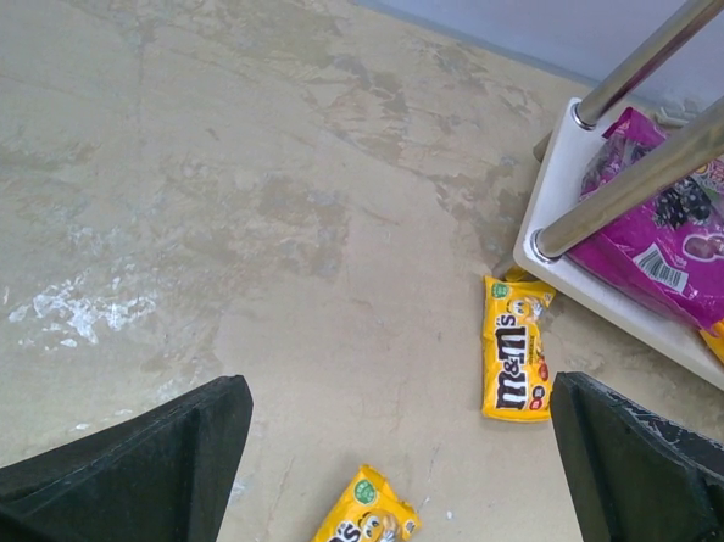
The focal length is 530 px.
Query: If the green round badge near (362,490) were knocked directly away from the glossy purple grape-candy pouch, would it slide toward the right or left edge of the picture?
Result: left
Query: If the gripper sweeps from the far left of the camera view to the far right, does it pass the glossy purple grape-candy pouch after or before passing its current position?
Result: after
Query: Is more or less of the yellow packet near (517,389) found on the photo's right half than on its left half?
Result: more
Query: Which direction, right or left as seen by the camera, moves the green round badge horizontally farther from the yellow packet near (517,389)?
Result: left
